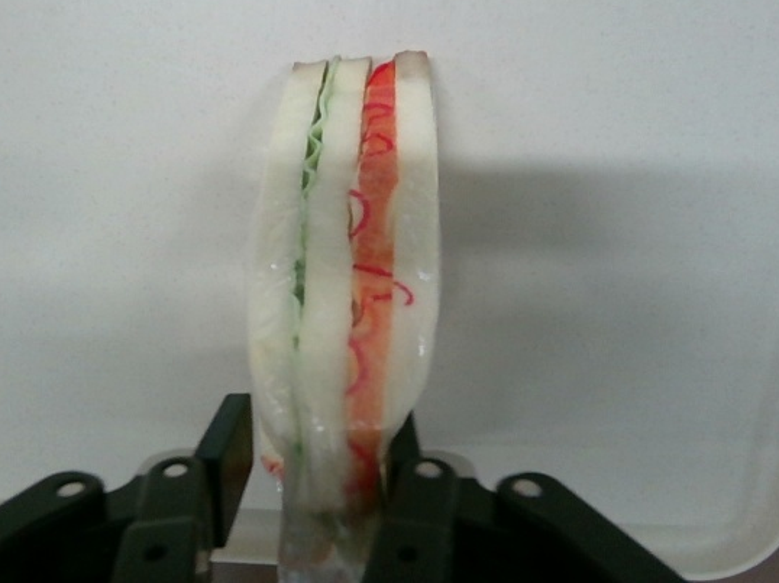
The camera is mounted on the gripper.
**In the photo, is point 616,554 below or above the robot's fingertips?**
Below

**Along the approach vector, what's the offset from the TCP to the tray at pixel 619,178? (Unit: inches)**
1.9 in

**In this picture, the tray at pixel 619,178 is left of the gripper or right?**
Right

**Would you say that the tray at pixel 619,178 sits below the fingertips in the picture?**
No

